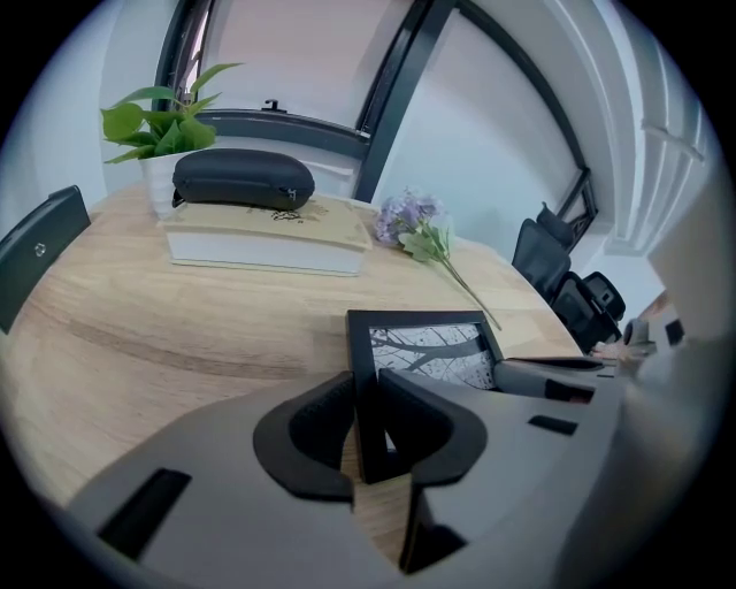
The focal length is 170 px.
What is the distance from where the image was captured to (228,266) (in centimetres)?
15.0

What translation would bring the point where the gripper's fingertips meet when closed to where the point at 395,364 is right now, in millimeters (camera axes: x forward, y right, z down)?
(17, 14, 3)

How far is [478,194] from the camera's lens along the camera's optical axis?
0.836 meters

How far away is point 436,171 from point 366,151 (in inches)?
15.23

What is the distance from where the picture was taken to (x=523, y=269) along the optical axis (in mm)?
780

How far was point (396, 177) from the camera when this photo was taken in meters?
0.718

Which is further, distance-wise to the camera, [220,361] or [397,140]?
[397,140]

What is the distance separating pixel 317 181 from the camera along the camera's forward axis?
65.3 centimetres

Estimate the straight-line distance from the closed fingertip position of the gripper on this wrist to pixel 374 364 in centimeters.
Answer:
0.8

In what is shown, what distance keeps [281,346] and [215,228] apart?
12.3cm

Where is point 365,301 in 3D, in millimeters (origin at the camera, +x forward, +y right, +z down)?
(181, -2, 12)

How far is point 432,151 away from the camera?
0.644 m

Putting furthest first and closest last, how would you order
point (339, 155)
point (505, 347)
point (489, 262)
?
1. point (339, 155)
2. point (489, 262)
3. point (505, 347)

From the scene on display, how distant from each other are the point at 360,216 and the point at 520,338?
0.384 meters

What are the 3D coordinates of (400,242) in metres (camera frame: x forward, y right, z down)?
(0.282, 0.057, -0.081)

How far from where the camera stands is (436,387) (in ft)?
0.278

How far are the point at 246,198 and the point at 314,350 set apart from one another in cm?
16.5

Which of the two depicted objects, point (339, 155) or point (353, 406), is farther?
point (339, 155)

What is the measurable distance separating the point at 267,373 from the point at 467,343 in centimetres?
17.0

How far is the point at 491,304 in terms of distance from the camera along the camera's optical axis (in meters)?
0.279

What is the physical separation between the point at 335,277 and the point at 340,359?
0.095 m

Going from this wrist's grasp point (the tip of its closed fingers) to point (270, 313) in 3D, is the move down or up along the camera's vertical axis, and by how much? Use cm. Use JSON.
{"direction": "up", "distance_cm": 3.4}

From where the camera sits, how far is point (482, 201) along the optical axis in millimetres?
871

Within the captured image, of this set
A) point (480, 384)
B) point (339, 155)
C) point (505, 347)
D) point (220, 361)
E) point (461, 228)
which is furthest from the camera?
point (461, 228)

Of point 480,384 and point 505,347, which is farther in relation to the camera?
point 505,347

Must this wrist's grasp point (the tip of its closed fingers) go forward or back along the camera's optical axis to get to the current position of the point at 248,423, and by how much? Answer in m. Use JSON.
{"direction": "back", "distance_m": 0.061}

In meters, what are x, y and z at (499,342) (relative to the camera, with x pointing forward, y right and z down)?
(0.208, 0.190, 0.074)
